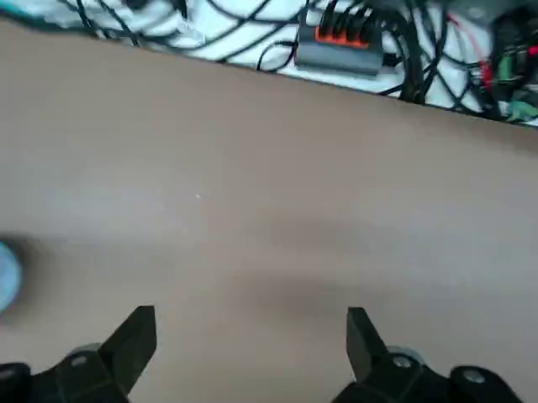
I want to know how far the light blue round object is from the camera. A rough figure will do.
31 centimetres
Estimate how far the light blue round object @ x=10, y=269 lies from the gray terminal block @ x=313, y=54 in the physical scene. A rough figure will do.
38 centimetres
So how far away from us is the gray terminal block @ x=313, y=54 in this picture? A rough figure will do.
35 centimetres
